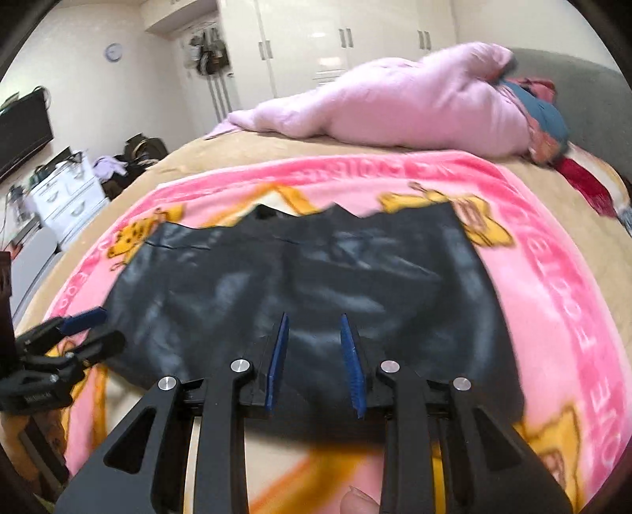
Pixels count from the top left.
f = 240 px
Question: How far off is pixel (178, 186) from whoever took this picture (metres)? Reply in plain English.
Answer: From where the picture was taken, pixel (178, 186) is about 0.627 metres away.

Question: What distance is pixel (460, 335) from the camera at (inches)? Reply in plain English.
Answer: Measured from the camera, pixel (460, 335) is 6.2 inches away.

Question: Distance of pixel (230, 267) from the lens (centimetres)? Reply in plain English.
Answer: Looking through the camera, pixel (230, 267) is about 26.2 centimetres away.

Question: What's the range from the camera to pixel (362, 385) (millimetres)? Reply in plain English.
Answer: From the viewpoint of this photo, pixel (362, 385) is 69 millimetres away.

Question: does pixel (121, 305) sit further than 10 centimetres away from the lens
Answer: Yes

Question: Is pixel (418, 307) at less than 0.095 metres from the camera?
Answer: No

